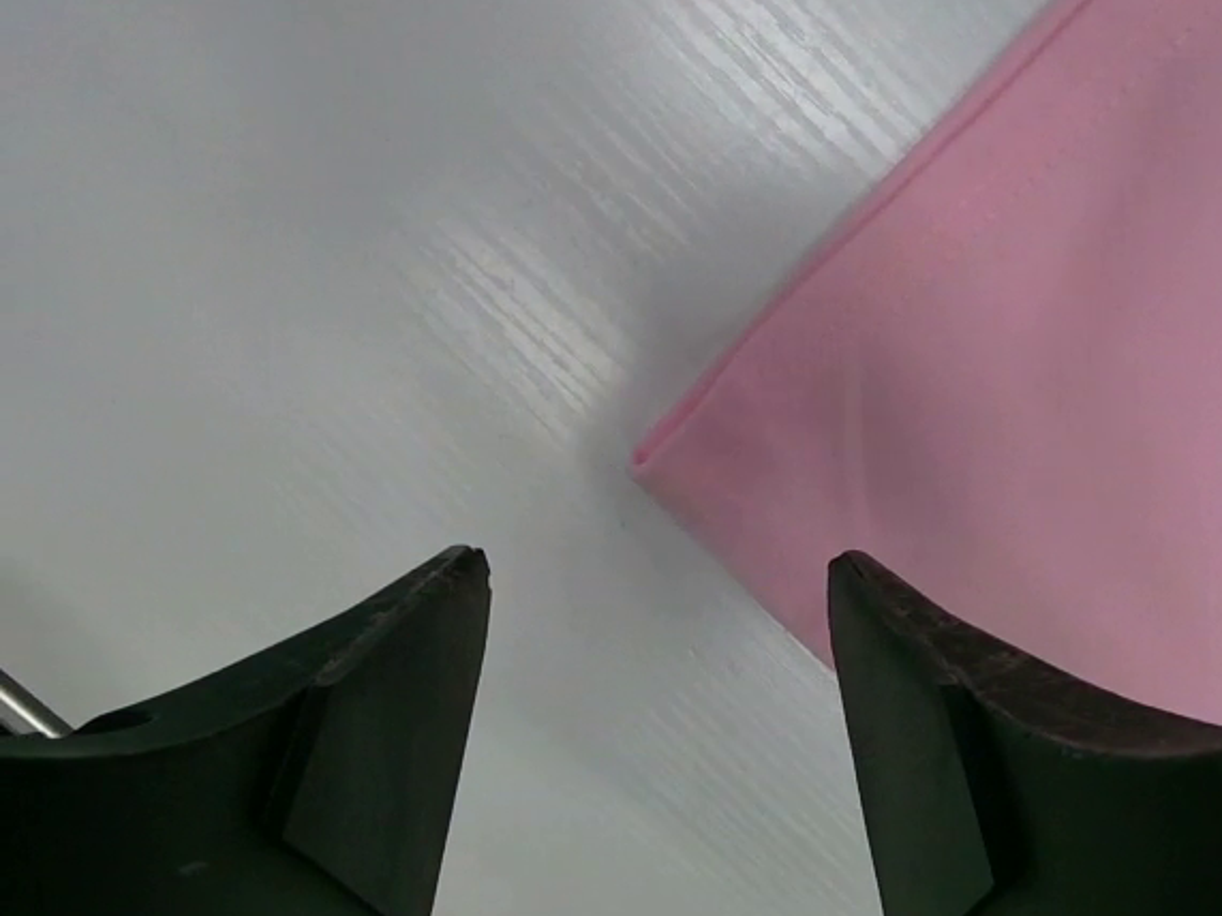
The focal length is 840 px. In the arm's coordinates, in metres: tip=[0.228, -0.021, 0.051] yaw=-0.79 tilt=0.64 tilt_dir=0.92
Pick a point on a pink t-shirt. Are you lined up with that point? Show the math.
Pink t-shirt: at (1062, 382)
Going straight down, the gripper lands at: (682, 508)
Error right in the picture ≈ 0.078 m
Error up in the picture ≈ 0.030 m
Picture right, in the arm's axes = (cos(yaw), sin(yaw)) = (cos(-0.79), sin(-0.79)) = (0.704, -0.710)
Picture up, in the arm's axes = (-sin(yaw), cos(yaw)) = (0.710, 0.704)
Move = error right * picture right + error up * picture up = 0.078 * (0.704, -0.710) + 0.030 * (0.710, 0.704) = (0.076, -0.034) m
New position = tip + move = (0.228, -0.021) + (0.076, -0.034) = (0.304, -0.055) m
Distance to move = sqrt(0.076^2 + (-0.034)^2) = 0.083 m
Lined up (within 0.02 m)? 0.083 >= 0.02, so no
